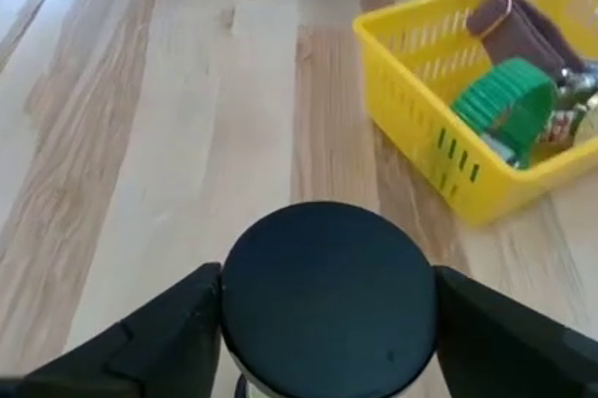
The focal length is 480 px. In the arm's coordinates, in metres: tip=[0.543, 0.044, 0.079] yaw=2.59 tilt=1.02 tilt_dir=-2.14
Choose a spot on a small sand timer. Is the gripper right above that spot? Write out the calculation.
Small sand timer: at (325, 322)
Spot straight below the gripper: (327, 284)
Offset right in the image ≈ -0.002 m
Offset up in the image ≈ -0.015 m
Image right, in the arm's axes = (cos(yaw), sin(yaw)) = (cos(2.59), sin(2.59)) = (-0.852, 0.524)
Image up, in the arm's axes = (-sin(yaw), cos(yaw)) = (-0.524, -0.852)
Move = offset right · image right + offset up · image up = -0.002 · (-0.852, 0.524) + (-0.015) · (-0.524, -0.852) = (0.010, 0.012) m
Goal = tip + move = (0.543, 0.044) + (0.010, 0.012) = (0.553, 0.056) m
Length of the move = √(0.010² + 0.012²) = 0.016 m
Lined up (within 0.02 m)? 0.016 < 0.02, so yes
